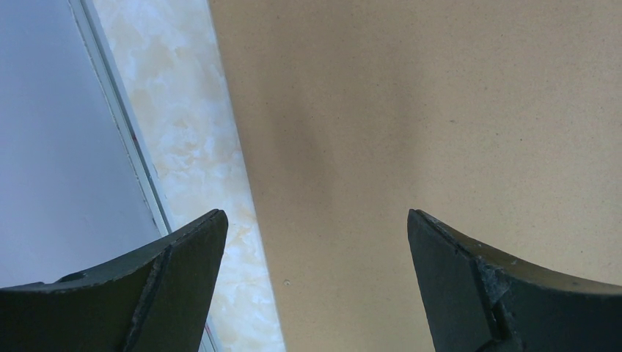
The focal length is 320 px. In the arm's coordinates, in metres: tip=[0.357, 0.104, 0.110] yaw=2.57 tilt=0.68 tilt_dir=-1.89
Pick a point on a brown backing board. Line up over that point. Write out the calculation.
Brown backing board: pixel (435, 106)
Where the gripper would land: (339, 176)
Offset right in the picture ≈ 0.064 m
Offset up in the picture ≈ 0.052 m
Picture right, in the arm's axes = (cos(yaw), sin(yaw)) = (cos(2.57), sin(2.57)) = (-0.841, 0.541)
Picture up, in the arm's axes = (-sin(yaw), cos(yaw)) = (-0.541, -0.841)
Move = offset right · picture right + offset up · picture up = 0.064 · (-0.841, 0.541) + 0.052 · (-0.541, -0.841) = (-0.082, -0.009) m
New position = tip + move = (0.357, 0.104) + (-0.082, -0.009) = (0.275, 0.095) m
Length of the move = √((-0.082)² + (-0.009)²) = 0.082 m
Lined up before the move (within 0.02 m)? 0.082 ≥ 0.02, so no
